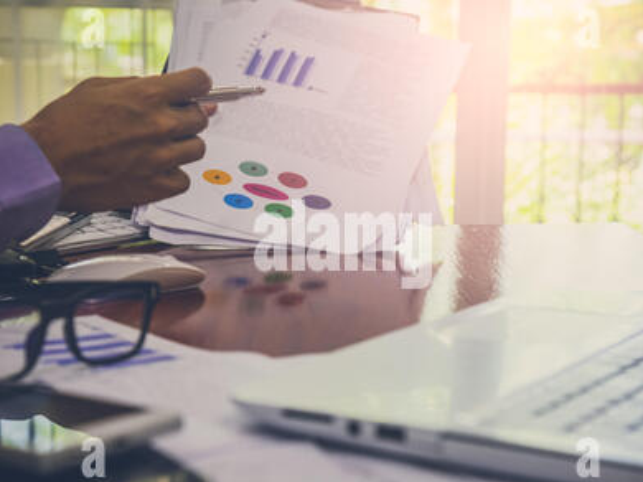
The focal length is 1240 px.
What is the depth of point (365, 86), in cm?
119.9
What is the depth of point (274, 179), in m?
1.154
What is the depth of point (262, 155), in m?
1.171
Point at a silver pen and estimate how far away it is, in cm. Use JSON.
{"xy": [229, 93], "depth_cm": 104.1}
